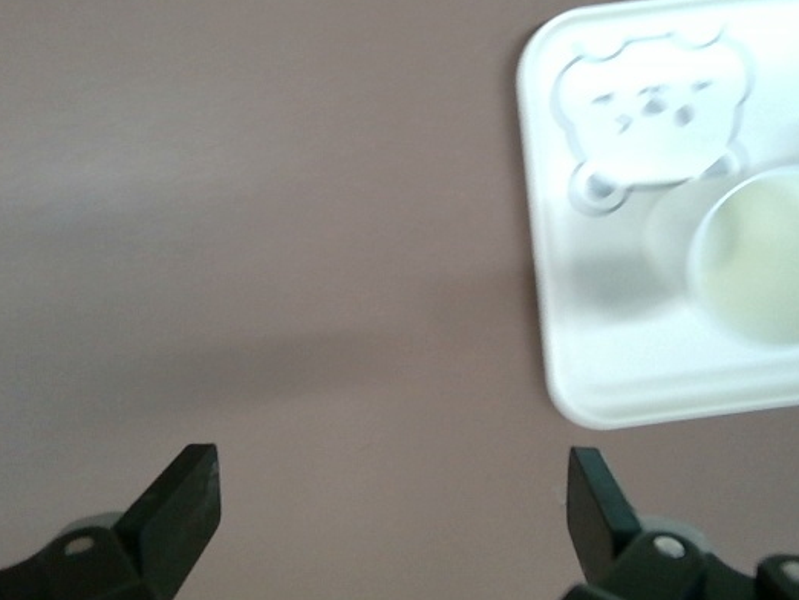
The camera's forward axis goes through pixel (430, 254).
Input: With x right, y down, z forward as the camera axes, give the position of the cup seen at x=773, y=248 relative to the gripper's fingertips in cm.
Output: (19.5, -6.5, 15.3)
